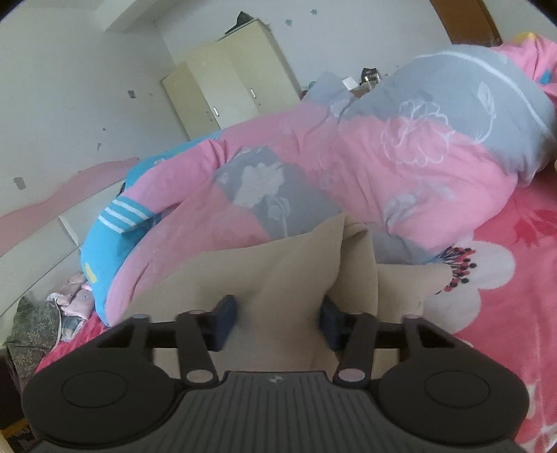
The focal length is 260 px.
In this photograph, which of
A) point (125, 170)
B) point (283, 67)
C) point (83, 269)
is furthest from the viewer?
point (283, 67)

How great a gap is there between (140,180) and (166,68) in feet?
7.70

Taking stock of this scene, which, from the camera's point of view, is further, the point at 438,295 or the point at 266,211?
the point at 266,211

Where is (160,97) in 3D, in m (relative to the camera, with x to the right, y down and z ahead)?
(-1.043, -1.289, 1.884)

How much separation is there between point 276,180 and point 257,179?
52mm

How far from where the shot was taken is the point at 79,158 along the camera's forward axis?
1123 millimetres

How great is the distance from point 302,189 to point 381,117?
0.558ft

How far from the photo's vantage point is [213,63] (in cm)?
171.9

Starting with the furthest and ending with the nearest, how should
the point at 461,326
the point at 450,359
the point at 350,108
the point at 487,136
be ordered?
the point at 350,108 → the point at 487,136 → the point at 461,326 → the point at 450,359

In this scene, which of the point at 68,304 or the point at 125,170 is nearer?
the point at 68,304

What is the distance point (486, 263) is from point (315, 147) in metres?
0.34

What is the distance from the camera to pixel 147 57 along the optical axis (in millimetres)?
1778

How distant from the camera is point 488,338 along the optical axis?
0.17 meters

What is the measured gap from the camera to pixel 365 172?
33.7 cm

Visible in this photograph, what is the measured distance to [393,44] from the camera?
1.64m

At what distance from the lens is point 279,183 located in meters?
0.39

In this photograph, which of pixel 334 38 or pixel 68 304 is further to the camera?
pixel 334 38

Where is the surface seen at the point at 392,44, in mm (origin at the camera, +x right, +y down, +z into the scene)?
(1021, -1760, 1644)

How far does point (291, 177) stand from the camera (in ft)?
1.28

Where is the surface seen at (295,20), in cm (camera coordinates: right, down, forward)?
(15.6, -203.8, 174.4)

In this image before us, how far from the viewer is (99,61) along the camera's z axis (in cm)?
126.0

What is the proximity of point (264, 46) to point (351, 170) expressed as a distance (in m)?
1.94

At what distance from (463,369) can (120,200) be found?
0.59m
